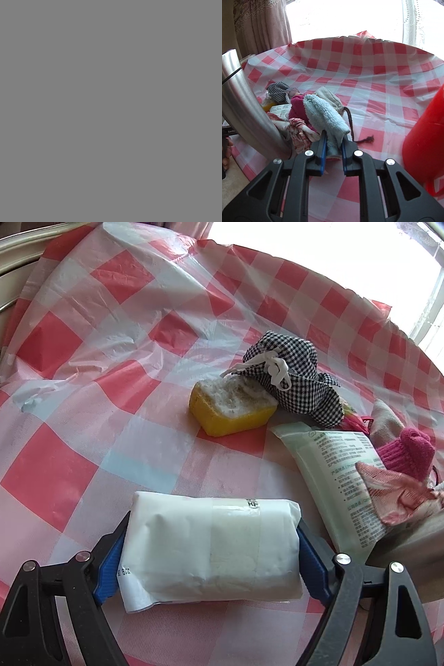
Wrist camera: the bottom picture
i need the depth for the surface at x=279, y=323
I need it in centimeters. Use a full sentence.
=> The depth of the surface at x=279, y=323 is 36.2 centimeters.
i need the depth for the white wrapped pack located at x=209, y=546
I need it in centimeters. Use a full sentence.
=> The depth of the white wrapped pack located at x=209, y=546 is 8.1 centimeters.
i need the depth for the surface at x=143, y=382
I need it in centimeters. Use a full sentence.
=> The depth of the surface at x=143, y=382 is 18.8 centimeters.
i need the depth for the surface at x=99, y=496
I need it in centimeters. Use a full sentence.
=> The depth of the surface at x=99, y=496 is 11.9 centimeters.
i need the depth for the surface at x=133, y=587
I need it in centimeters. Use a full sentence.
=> The depth of the surface at x=133, y=587 is 6.8 centimeters.
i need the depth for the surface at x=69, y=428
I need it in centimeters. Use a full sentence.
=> The depth of the surface at x=69, y=428 is 12.5 centimeters.
